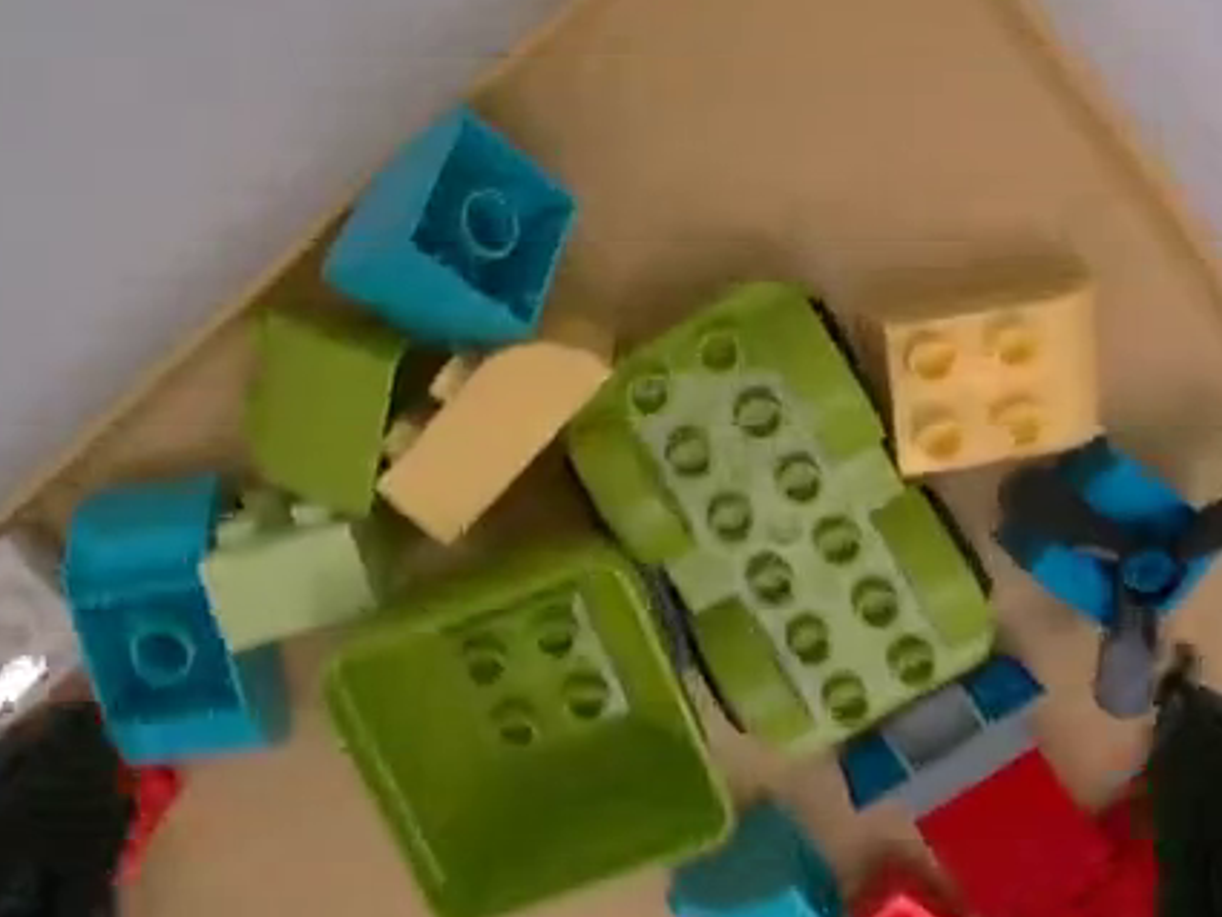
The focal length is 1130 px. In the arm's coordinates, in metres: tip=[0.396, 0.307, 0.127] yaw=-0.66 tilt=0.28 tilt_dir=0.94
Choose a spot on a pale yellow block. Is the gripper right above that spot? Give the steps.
Pale yellow block: at (990, 378)
Spot straight below the gripper: (636, 407)
Gap right in the picture: about 0.070 m
Gap up in the picture: about 0.004 m
Picture right, in the arm's axes = (cos(yaw), sin(yaw)) = (cos(-0.66), sin(-0.66)) = (0.790, -0.613)
Picture up, in the arm's axes = (-sin(yaw), cos(yaw)) = (0.613, 0.790)
Move = gap right * picture right + gap up * picture up = 0.070 * (0.790, -0.613) + 0.004 * (0.613, 0.790) = (0.058, -0.040) m
Goal = tip + move = (0.396, 0.307) + (0.058, -0.040) = (0.454, 0.267) m
Distance to move = sqrt(0.058^2 + (-0.040)^2) = 0.070 m
Lined up (within 0.02 m)? 0.070 >= 0.02, so no
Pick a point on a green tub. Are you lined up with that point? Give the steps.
Green tub: at (518, 737)
Spot straight below the gripper: (636, 407)
Gap right in the picture: about -0.024 m
Gap up in the picture: about -0.068 m
Picture right, in the arm's axes = (cos(yaw), sin(yaw)) = (cos(-0.66), sin(-0.66)) = (0.790, -0.613)
Picture up, in the arm's axes = (-sin(yaw), cos(yaw)) = (0.613, 0.790)
Move = gap right * picture right + gap up * picture up = -0.024 * (0.790, -0.613) + (-0.068) * (0.613, 0.790) = (-0.061, -0.039) m
Goal = tip + move = (0.396, 0.307) + (-0.061, -0.039) = (0.335, 0.268) m
Distance to move = sqrt((-0.061)^2 + (-0.039)^2) = 0.072 m
Lined up (within 0.02 m)? 0.072 >= 0.02, so no
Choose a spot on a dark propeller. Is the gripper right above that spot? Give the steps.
Dark propeller: at (1145, 564)
Spot straight below the gripper: (636, 407)
Gap right in the picture: about 0.103 m
Gap up in the picture: about -0.034 m
Picture right, in the arm's axes = (cos(yaw), sin(yaw)) = (cos(-0.66), sin(-0.66)) = (0.790, -0.613)
Picture up, in the arm's axes = (-sin(yaw), cos(yaw)) = (0.613, 0.790)
Move = gap right * picture right + gap up * picture up = 0.103 * (0.790, -0.613) + (-0.034) * (0.613, 0.790) = (0.061, -0.090) m
Goal = tip + move = (0.396, 0.307) + (0.061, -0.090) = (0.457, 0.217) m
Distance to move = sqrt(0.061^2 + (-0.090)^2) = 0.109 m
Lined up (within 0.02 m)? 0.109 >= 0.02, so no
